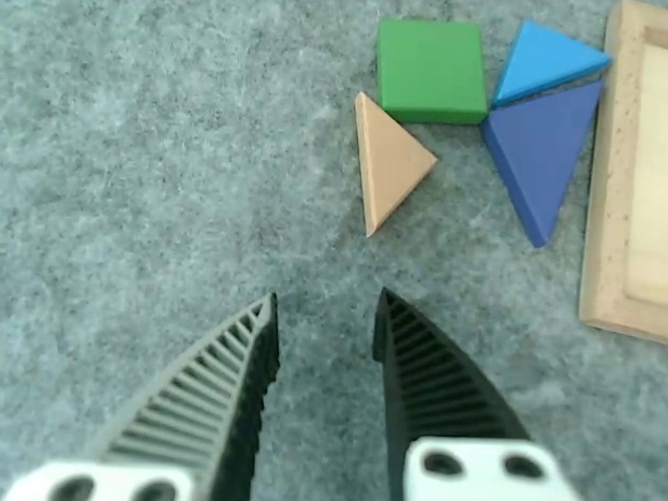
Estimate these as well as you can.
please estimate depth for the spot at <241, 382>
Report lengths in m.
=> That's 0.096 m.
please estimate depth for the spot at <647, 170>
Report lengths in m.
=> That's 0.171 m.
please estimate depth for the spot at <303, 57>
Report lengths in m.
=> That's 0.169 m.
please estimate depth for the spot at <296, 396>
Report lengths in m.
=> That's 0.143 m.
please estimate depth for the tan triangle located at <389, 161>
Report lengths in m.
=> That's 0.153 m.
please estimate depth for the counter located at <118, 152>
Report lengths in m.
=> That's 0.154 m.
does the spot at <107, 386> sit closer to the lens than the spot at <425, 35> does
(yes/no)
=> yes
How much distance lies between the spot at <107, 386> and the tan triangle located at <389, 161>, point to point, in m?
=> Estimated: 0.107 m.
